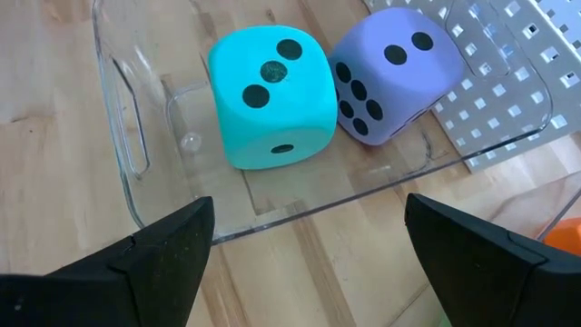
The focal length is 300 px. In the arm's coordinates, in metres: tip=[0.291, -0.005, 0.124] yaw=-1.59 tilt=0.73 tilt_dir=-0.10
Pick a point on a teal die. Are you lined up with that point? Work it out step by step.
Teal die: at (273, 86)
Going straight down, the gripper lands at: (290, 248)
Gap right in the picture ≈ -0.017 m
Gap up in the picture ≈ 0.092 m
Picture right, in the arm's axes = (cos(yaw), sin(yaw)) = (cos(-1.59), sin(-1.59)) = (-0.019, -1.000)
Picture up, in the arm's axes = (-sin(yaw), cos(yaw)) = (1.000, -0.019)
Move = gap right × picture right + gap up × picture up = -0.017 × (-0.019, -1.000) + 0.092 × (1.000, -0.019) = (0.092, 0.015) m
Goal = tip + move = (0.291, -0.005) + (0.092, 0.015) = (0.383, 0.010) m
Length of the move = √(0.092² + 0.015²) = 0.093 m
Lined up (within 0.02 m)? 0.093 ≥ 0.02, so no
